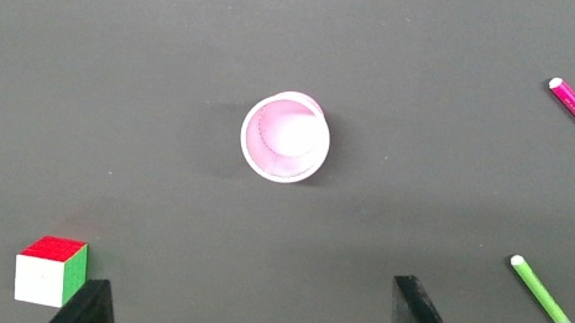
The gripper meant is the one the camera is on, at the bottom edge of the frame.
left or right for the pink cup at <285, 137>

right

Is the pink cup at <285, 137> still farther away than 800 millimetres along the line the tool tip is pointing? Yes or no?

no

Quick one: in the hand's frame, is the pink cup at <285, 137> up or down from the tool line, and how far? Report lengths in millimetres. Roughly is fine. Don't use digits.

up fourteen millimetres

